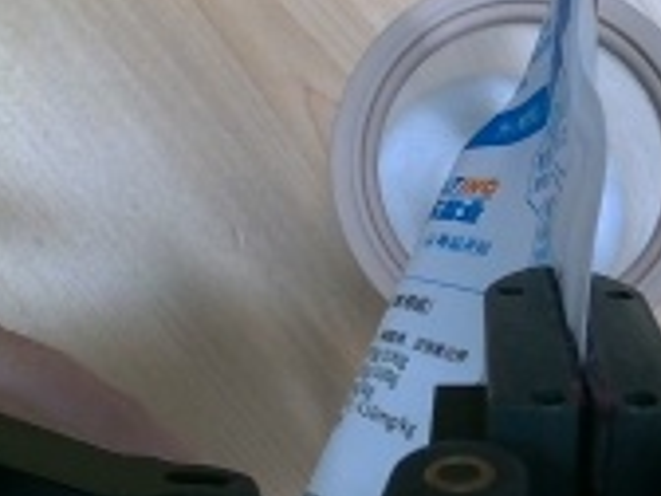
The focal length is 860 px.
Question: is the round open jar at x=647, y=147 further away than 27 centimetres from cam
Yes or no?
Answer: No.

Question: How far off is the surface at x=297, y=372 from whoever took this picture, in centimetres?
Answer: 26.8 centimetres, roughly.

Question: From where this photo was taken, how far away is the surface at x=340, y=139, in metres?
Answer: Maybe 0.175 metres.

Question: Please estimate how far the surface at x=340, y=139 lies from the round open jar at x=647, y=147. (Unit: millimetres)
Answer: I'd say 63 millimetres.

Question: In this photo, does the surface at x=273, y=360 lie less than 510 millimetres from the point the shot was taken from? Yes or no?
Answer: Yes.

